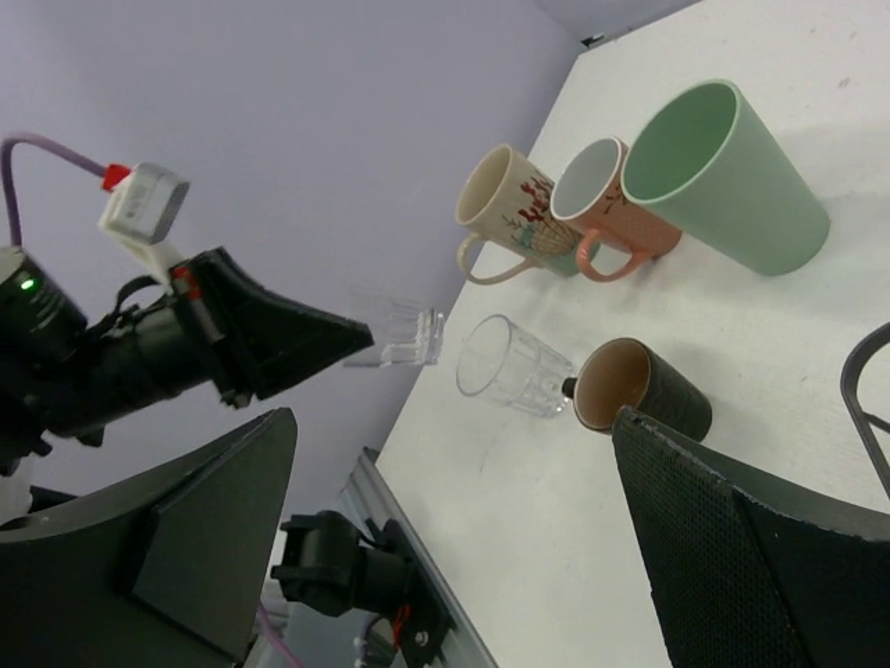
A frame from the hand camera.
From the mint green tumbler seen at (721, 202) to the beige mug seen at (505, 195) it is 23 cm.
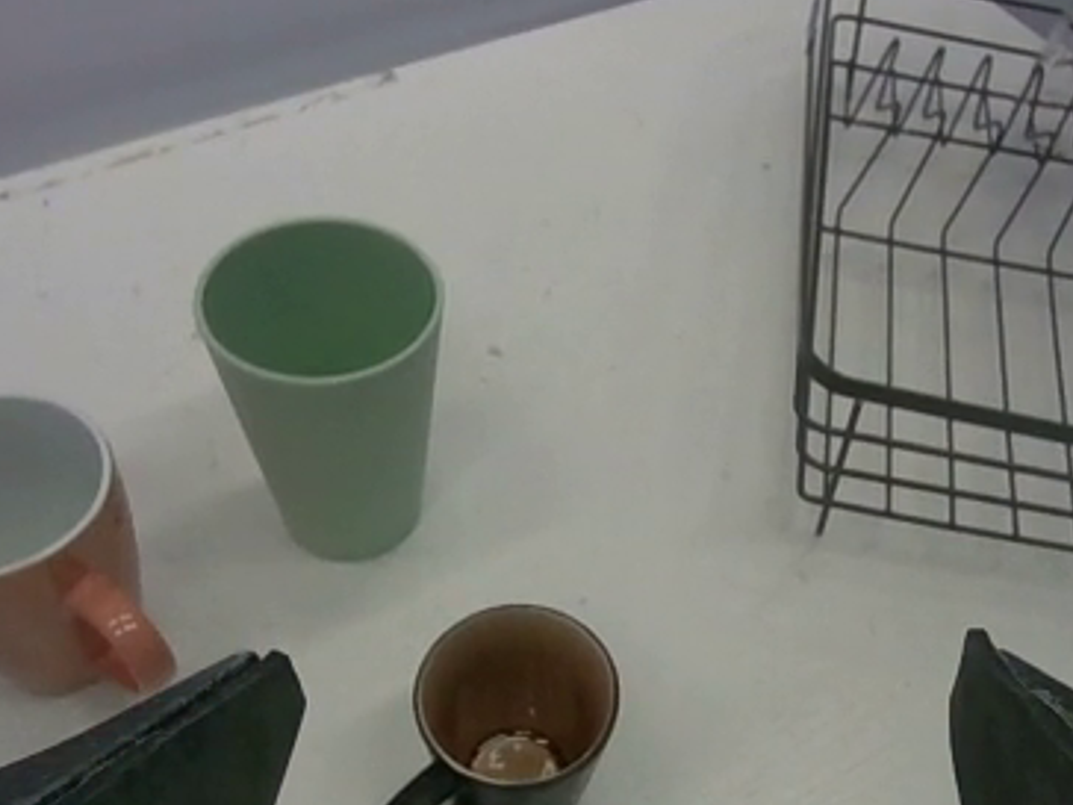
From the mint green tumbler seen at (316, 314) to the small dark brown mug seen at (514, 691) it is 17 cm.
